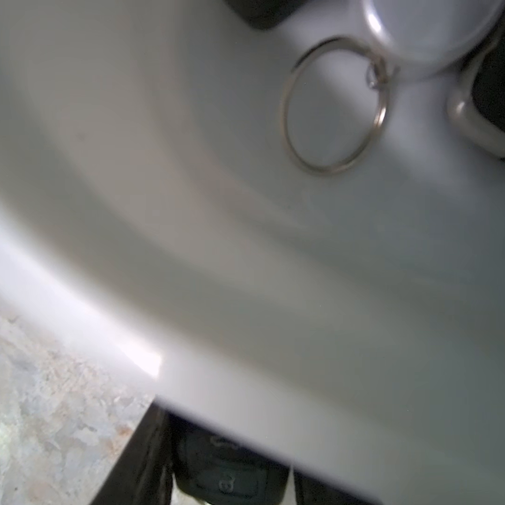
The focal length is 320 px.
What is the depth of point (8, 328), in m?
0.10
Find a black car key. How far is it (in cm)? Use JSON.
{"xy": [221, 473], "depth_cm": 8.1}
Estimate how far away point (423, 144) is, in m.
0.08
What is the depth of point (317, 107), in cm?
8.0
